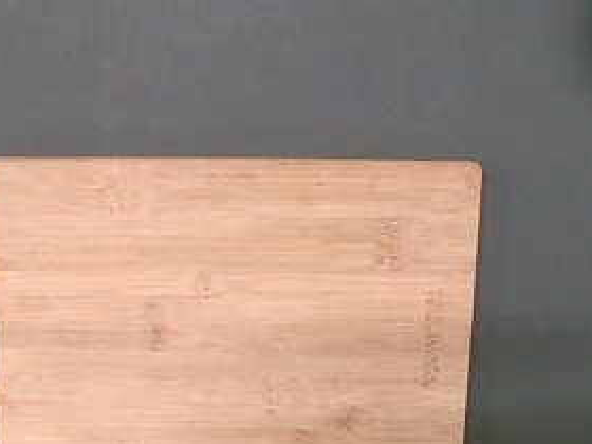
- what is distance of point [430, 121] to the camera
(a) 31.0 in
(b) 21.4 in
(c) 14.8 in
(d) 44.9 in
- b
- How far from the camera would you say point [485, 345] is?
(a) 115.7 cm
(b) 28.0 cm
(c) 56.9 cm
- c
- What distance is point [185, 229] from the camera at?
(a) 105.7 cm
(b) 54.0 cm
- b
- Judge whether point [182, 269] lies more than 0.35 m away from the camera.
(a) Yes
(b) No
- a
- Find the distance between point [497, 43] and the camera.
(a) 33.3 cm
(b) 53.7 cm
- b
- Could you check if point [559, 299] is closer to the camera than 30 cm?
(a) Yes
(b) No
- b
